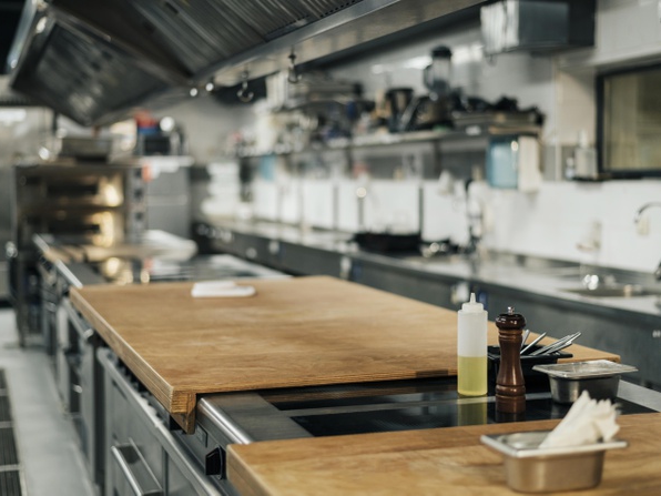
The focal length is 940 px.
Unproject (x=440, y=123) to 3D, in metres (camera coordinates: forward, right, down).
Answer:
(5.79, 0.68, -0.76)

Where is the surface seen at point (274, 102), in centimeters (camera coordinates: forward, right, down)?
(830, -49, -128)

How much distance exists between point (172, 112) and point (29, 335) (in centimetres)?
407

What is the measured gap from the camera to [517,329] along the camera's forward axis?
1886mm

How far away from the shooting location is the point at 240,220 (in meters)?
11.4

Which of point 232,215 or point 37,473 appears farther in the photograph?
point 232,215

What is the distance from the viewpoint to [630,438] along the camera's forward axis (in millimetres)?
1682

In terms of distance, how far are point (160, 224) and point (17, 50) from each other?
561 cm

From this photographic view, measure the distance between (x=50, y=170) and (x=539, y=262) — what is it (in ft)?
15.5

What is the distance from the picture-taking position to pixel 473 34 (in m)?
6.11

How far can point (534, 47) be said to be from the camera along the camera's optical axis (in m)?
4.84

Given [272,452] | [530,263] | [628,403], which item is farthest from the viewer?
[530,263]

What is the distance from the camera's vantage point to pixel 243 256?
9.17 meters

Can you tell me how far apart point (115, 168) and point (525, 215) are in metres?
4.28

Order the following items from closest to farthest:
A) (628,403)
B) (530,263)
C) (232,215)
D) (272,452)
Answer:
(272,452), (628,403), (530,263), (232,215)

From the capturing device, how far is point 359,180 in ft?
26.2

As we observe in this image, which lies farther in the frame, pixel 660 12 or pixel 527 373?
pixel 660 12

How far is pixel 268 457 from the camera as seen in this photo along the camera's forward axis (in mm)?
1565

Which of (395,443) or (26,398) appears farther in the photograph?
(26,398)

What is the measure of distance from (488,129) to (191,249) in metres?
2.39

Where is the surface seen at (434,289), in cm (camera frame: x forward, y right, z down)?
(510, 56, 22)

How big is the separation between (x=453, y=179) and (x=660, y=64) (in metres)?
2.03

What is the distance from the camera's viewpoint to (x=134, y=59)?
4.08 metres
